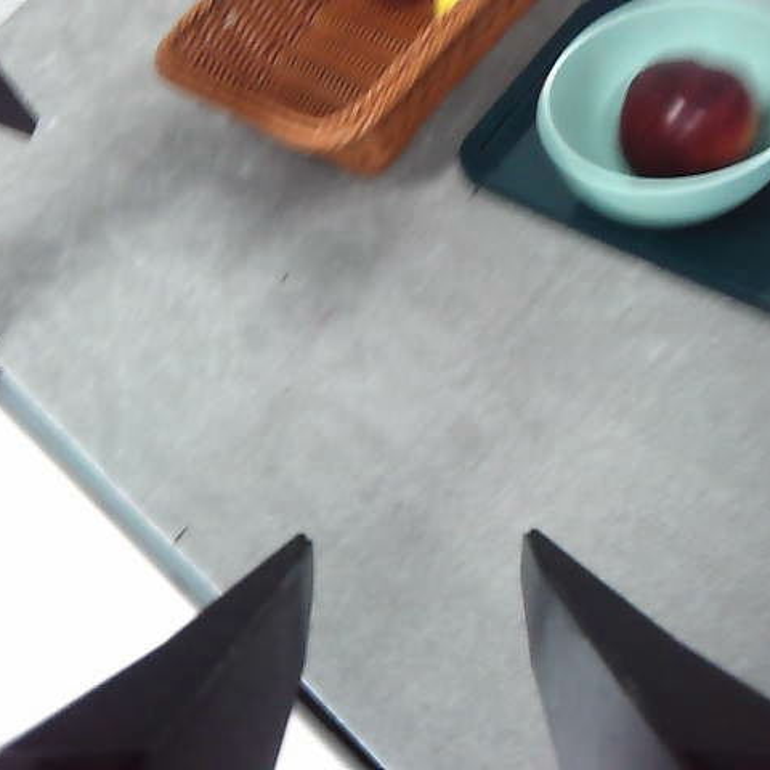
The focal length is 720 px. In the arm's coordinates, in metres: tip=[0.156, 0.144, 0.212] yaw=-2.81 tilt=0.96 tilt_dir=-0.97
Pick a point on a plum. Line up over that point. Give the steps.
Plum: at (685, 117)
Where the gripper would land: (588, 705)
Offset right in the image ~ 0.078 m
Offset up in the image ~ 0.228 m
Image right, in the arm's axes = (cos(yaw), sin(yaw)) = (cos(-2.81), sin(-2.81)) = (-0.946, -0.326)
Image up, in the arm's axes = (-sin(yaw), cos(yaw)) = (0.326, -0.946)
Move = offset right * image right + offset up * image up = 0.078 * (-0.946, -0.326) + 0.228 * (0.326, -0.946) = (0.001, -0.241) m
Goal = tip + move = (0.156, 0.144) + (0.001, -0.241) = (0.157, -0.097) m
Distance to move = sqrt(0.001**2 + (-0.241)**2) = 0.241 m
Already lined up (within 0.02 m)? 0.241 >= 0.02, so no
